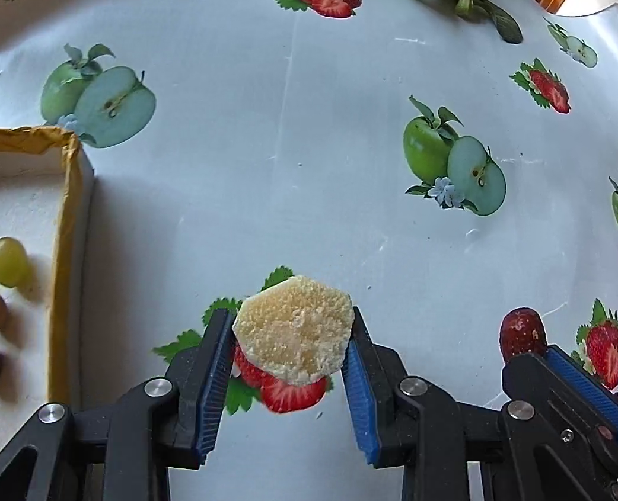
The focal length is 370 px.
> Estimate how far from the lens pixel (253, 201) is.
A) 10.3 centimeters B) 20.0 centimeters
B)
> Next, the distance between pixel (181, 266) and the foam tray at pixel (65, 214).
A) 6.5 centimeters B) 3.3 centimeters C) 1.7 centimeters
A)
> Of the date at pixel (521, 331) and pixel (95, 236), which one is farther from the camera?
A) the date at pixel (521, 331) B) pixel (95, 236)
B)
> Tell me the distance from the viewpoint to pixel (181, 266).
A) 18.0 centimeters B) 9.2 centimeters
A)
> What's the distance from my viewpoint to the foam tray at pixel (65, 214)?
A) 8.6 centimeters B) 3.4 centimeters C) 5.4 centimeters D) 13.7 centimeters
D)
